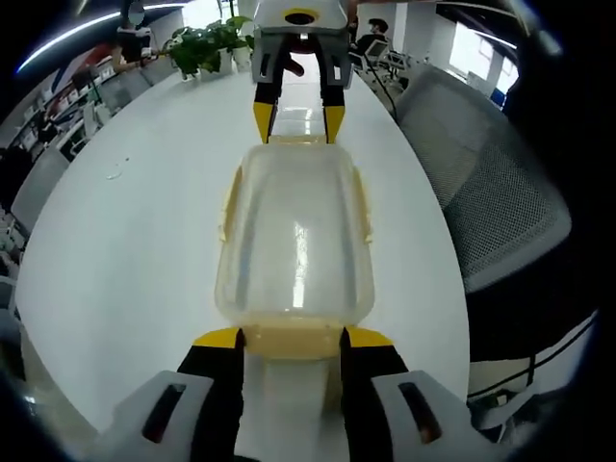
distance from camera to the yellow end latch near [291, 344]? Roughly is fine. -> 0.11 m
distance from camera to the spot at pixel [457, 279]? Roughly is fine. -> 0.18 m
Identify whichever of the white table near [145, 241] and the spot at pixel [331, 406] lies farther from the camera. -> The white table near [145, 241]
